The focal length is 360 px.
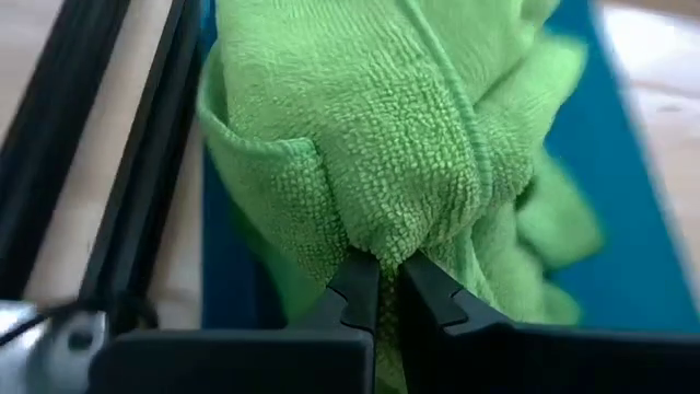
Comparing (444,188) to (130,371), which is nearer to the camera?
(130,371)

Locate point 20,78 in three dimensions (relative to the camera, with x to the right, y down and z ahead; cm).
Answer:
(-19.2, -7.0, 20.2)

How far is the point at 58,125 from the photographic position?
0.647 ft

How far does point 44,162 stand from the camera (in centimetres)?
19.0

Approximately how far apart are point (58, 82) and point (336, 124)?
0.203 metres

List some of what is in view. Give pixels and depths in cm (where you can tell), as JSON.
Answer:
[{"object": "green towel", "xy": [385, 243], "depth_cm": 8.8}, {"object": "blue basket", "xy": [618, 164]}]

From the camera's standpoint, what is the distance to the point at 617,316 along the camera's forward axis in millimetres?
165

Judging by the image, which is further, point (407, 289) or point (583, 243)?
point (583, 243)

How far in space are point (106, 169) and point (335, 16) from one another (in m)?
0.163

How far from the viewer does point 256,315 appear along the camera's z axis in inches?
6.04

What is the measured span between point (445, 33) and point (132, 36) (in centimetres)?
20.9

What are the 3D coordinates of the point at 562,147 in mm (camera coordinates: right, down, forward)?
(112, -28, 188)

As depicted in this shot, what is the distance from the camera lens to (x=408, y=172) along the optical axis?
9.0 cm

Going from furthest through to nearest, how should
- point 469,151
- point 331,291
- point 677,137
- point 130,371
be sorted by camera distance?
point 677,137, point 469,151, point 331,291, point 130,371

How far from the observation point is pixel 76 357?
15.4 centimetres

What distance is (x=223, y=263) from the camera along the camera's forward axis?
154mm

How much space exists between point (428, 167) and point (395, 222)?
0.64 inches

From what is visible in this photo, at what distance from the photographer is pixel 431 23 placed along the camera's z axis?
10.7cm
